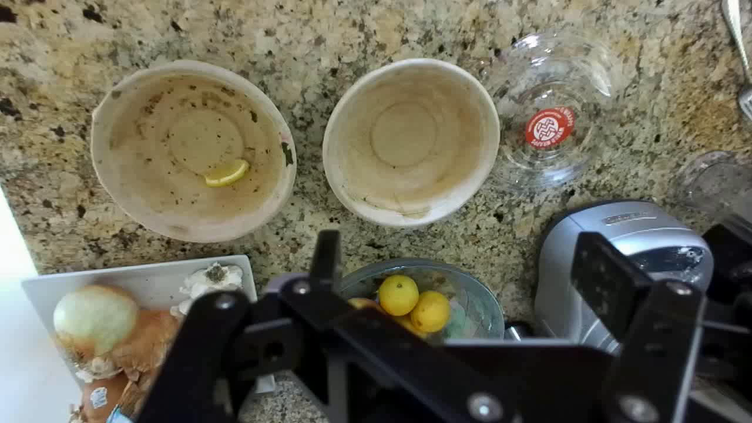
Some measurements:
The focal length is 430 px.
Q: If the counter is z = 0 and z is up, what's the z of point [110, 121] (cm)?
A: ~5.2cm
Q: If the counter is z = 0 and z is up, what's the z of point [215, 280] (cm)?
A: ~3.3cm
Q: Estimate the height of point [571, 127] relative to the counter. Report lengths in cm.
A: ~1.8cm
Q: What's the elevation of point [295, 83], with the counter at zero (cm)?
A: ~0.0cm
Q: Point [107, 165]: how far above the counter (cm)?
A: ~5.4cm
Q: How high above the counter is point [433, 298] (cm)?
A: ~5.7cm
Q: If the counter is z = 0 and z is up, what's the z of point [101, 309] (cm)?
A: ~6.0cm
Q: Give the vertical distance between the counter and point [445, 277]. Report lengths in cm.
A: ~3.1cm
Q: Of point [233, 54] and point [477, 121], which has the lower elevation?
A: point [233, 54]
